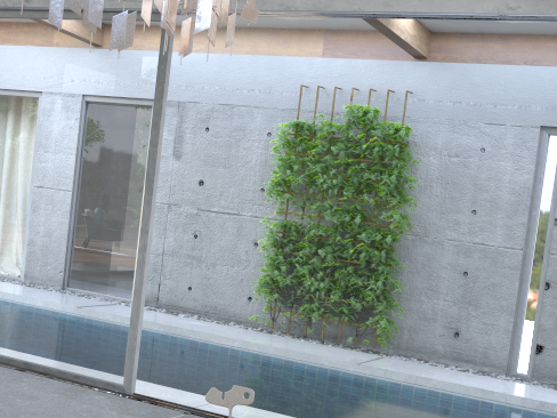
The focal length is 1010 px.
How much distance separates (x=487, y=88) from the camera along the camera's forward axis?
34.0 ft

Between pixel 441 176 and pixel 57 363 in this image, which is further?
pixel 441 176

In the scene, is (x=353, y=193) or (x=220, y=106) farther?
(x=220, y=106)

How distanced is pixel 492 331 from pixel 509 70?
8.51 feet

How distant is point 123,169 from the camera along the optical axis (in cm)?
730

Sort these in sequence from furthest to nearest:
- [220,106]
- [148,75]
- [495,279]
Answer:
[220,106] → [495,279] → [148,75]

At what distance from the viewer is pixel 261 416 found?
7069mm

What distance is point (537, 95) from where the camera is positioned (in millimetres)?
10129

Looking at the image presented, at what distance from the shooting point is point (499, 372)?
1018cm

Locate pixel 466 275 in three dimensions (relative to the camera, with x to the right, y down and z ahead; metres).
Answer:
(1.89, 0.68, 10.37)

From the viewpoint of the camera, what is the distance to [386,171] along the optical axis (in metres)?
10.6

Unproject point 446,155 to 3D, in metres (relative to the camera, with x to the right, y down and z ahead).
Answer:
(1.71, -0.53, 10.50)

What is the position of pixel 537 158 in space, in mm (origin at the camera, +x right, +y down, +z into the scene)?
(2516, -489, 10134)

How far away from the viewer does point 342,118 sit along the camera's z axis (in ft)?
36.2

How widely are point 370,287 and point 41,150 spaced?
13.7ft

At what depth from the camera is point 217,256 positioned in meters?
11.7

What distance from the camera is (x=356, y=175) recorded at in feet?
35.1

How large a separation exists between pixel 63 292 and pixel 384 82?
473 centimetres

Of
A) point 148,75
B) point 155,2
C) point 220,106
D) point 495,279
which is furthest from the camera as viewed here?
point 220,106

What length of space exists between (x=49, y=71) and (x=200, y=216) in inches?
173

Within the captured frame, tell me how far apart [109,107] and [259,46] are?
4527mm

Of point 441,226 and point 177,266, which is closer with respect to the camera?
point 441,226

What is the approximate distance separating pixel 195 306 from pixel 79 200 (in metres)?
4.52
